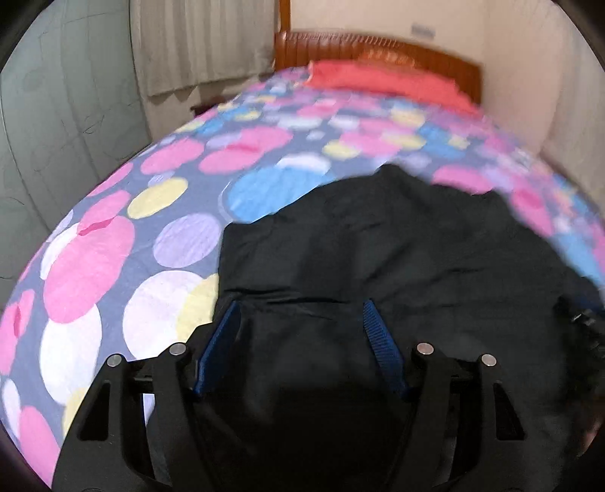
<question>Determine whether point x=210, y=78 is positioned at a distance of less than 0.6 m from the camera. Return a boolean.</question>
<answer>false</answer>
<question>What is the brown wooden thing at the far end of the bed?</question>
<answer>A headboard</answer>
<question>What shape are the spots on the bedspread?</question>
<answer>The spots are round.</answer>
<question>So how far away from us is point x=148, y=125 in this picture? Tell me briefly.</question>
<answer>Somewhere near 1.670 m.</answer>
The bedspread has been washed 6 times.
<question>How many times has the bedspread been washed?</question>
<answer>6 times</answer>
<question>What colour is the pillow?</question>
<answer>The pillow is red.</answer>
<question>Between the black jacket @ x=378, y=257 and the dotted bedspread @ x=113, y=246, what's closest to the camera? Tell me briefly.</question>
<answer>It looks like the black jacket is nearer.</answer>
